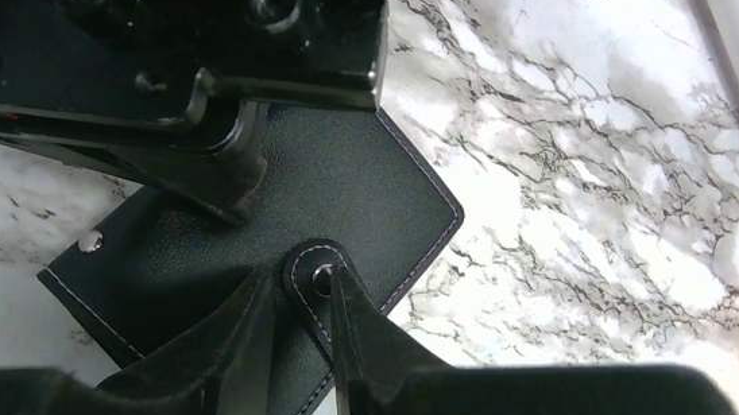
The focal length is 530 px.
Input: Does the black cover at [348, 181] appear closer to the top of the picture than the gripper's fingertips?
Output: yes
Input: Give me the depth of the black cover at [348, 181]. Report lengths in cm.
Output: 16.5
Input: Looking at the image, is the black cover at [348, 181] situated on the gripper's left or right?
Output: right
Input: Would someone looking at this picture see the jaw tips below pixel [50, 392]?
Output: no
